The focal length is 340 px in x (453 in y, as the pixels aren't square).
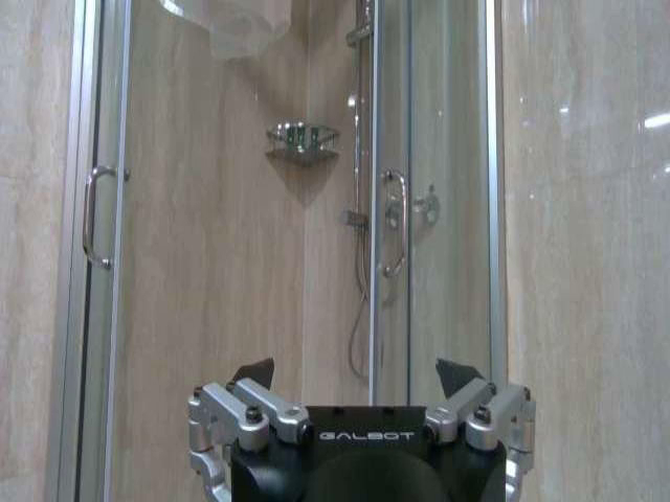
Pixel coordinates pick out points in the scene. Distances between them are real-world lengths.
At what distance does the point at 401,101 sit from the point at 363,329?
70.0cm

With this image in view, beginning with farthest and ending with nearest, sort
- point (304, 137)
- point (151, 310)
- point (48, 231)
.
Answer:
point (304, 137)
point (151, 310)
point (48, 231)

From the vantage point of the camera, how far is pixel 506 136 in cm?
88.4

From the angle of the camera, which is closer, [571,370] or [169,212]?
[571,370]

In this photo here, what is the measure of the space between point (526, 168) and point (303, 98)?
101.1 centimetres

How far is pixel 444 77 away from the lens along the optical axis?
1068 mm

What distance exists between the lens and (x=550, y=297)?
810 mm

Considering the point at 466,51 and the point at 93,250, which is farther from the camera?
the point at 466,51

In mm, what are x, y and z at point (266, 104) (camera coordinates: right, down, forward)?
(-305, -474, 1422)

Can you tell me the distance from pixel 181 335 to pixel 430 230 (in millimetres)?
877

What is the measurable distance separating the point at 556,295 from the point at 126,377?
1214 mm

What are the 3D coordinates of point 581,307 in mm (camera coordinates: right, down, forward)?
(545, 89, 765)

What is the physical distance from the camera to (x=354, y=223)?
1.22m

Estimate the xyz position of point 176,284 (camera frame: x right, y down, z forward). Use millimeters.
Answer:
(-558, 76, 1162)

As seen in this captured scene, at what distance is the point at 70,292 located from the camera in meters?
0.94

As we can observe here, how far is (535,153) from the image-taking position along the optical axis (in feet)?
2.78

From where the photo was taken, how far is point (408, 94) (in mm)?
676

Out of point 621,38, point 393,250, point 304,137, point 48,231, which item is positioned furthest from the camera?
point 304,137

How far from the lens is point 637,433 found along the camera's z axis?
2.251 feet

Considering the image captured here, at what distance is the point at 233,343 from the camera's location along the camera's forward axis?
129.9 centimetres

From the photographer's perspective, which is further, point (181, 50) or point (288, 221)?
point (288, 221)

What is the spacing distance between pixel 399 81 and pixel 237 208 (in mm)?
811

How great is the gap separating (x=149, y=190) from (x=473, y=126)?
1.02 meters
